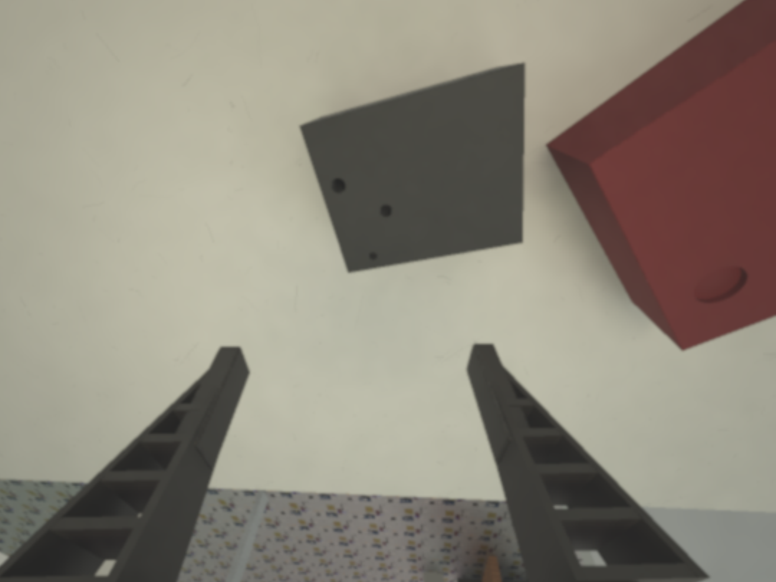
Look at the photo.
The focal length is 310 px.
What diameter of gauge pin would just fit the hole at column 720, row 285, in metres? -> about 0.023 meters
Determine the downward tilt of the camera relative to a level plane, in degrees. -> about 56°
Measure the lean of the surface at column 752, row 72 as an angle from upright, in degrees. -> about 90°
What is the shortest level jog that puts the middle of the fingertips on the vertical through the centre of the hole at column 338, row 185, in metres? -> about 0.037 meters
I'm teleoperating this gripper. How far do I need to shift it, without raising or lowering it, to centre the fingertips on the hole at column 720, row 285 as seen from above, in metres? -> about 0.182 meters
